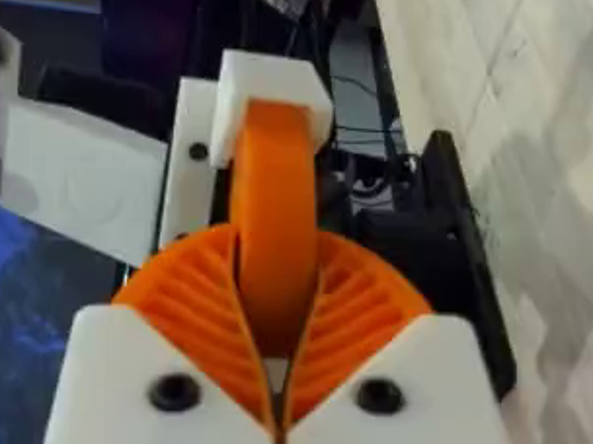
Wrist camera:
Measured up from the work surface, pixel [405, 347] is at 16 cm.
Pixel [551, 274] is 0 cm above the work surface.
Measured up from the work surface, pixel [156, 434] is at 19 cm.
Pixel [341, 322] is 17 cm above the work surface.
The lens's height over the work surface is 20 cm.
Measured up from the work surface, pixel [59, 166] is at 24 cm.
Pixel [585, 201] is 0 cm above the work surface.
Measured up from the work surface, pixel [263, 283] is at 18 cm.
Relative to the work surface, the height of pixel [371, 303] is 16 cm.
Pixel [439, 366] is 16 cm above the work surface.
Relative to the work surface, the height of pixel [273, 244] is 18 cm.
